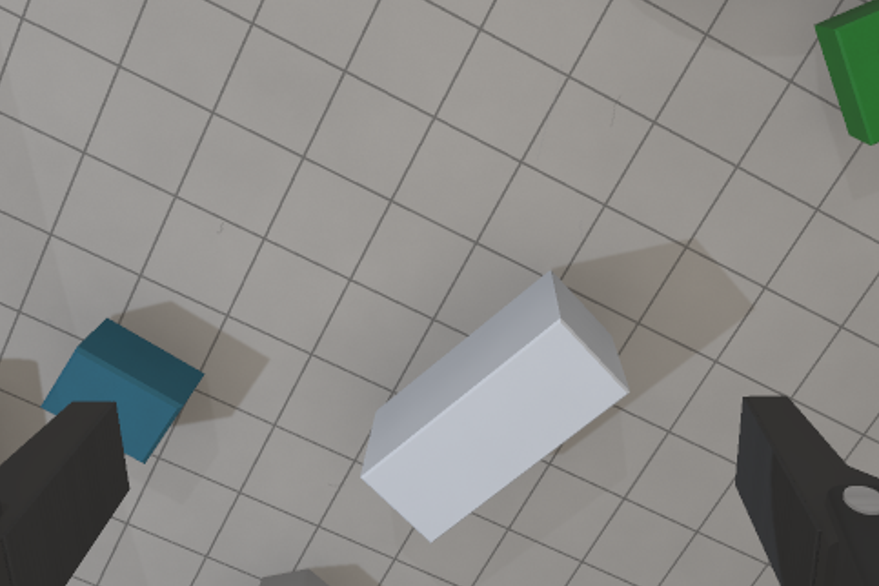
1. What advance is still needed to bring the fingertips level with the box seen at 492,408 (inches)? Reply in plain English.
Projected onto the approach axis, the distance from the fingertips to the box seen at 492,408 comes to 4.3 in.
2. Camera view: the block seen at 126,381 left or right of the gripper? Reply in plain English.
To center on the block seen at 126,381, the arm must translate left.
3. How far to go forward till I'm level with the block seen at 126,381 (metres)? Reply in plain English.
Along the gripper's pointing direction, the block seen at 126,381 lies ahead of the fingertips by 0.125 m.
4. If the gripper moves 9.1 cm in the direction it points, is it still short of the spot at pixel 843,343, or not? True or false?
true
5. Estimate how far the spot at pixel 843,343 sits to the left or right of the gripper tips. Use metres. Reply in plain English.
The left-right offset of the spot at pixel 843,343 with respect to the end effector is 0.134 m right.
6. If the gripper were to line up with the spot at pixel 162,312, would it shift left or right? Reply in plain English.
Relative to the end effector, the spot at pixel 162,312 falls on the left.
